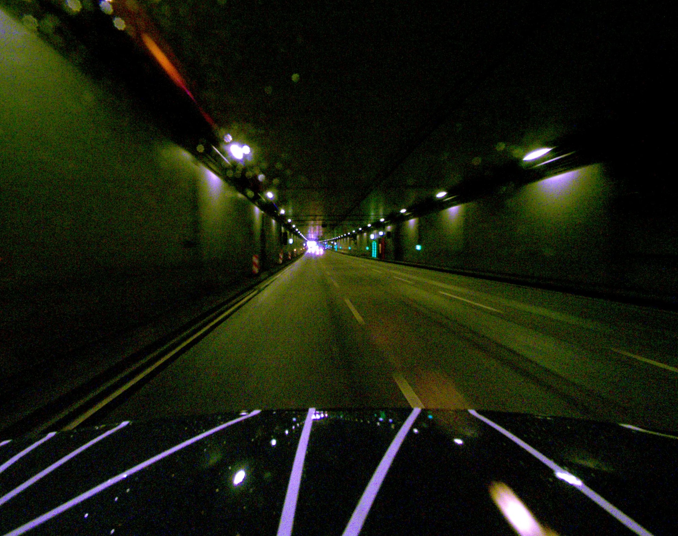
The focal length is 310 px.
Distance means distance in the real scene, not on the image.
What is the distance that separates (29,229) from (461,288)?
1425 centimetres

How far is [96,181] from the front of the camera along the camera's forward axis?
4.65 meters

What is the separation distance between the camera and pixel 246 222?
15.8 metres

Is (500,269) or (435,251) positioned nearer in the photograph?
(500,269)

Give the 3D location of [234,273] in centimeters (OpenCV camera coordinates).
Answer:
(-462, 22, 1332)

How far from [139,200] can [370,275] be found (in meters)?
16.6

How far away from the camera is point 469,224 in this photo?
18.6m

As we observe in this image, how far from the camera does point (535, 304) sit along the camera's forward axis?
10233 mm

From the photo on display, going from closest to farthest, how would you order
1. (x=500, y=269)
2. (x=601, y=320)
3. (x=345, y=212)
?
(x=601, y=320) → (x=500, y=269) → (x=345, y=212)

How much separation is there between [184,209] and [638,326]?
11189mm

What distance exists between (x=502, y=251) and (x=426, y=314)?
30.5 feet

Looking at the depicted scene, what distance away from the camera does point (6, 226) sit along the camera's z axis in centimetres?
323

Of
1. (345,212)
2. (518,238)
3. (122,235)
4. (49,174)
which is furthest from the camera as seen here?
(345,212)

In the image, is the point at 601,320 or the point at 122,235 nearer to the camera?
the point at 122,235

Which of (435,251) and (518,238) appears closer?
(518,238)

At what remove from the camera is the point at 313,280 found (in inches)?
676

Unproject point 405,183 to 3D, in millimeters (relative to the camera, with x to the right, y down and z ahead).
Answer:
(3253, -4258, 15750)

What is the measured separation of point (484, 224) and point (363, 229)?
112 ft

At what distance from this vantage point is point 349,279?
1823cm

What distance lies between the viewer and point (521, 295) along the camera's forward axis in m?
12.2

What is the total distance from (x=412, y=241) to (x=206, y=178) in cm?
2205

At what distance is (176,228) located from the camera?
758cm

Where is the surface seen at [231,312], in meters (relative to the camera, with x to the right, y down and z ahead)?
(-2.96, 1.22, 8.34)
